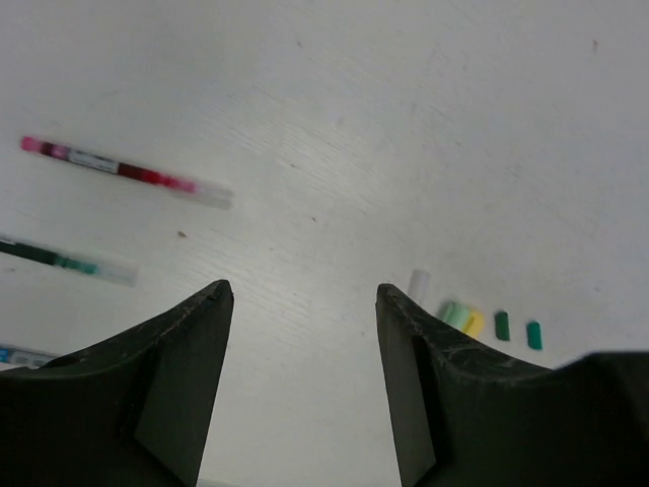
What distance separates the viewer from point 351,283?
0.360 m

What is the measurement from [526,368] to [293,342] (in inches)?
11.90

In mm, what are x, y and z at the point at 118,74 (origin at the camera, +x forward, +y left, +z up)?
(269, 136, 118)

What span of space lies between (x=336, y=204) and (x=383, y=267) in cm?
7.6

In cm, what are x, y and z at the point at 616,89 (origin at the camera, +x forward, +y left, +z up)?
(38.7, -29.4, 15.5)

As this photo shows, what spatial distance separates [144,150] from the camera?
285mm

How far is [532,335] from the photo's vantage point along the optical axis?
0.433m

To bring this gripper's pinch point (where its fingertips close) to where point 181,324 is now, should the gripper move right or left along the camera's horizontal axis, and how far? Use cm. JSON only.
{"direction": "left", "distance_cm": 2.9}

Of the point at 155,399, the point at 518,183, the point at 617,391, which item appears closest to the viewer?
the point at 617,391

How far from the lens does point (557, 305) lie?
440mm

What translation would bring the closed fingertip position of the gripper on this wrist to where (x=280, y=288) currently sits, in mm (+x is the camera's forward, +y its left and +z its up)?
(193, 26, -19)

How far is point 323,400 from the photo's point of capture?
1.262ft

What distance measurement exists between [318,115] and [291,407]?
26.5 centimetres

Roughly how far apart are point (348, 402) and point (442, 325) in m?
0.322

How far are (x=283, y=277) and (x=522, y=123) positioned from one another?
0.862 ft

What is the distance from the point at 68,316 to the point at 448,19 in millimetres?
381

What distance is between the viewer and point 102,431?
0.208 ft

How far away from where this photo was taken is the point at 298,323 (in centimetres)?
35.6

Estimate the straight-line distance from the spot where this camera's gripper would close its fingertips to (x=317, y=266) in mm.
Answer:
197

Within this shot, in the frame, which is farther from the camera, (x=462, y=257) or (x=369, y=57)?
(x=462, y=257)

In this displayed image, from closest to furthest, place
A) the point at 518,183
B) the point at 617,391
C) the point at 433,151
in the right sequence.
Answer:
the point at 617,391
the point at 433,151
the point at 518,183

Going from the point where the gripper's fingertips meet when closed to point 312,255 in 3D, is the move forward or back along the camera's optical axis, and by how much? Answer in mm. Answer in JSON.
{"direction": "forward", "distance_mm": 193}

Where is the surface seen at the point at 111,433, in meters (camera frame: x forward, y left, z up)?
(0.066, 0.034, -0.031)

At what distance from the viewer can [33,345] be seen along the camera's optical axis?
11.75 inches

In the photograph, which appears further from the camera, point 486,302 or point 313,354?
point 486,302

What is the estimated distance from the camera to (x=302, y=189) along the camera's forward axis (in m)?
0.325
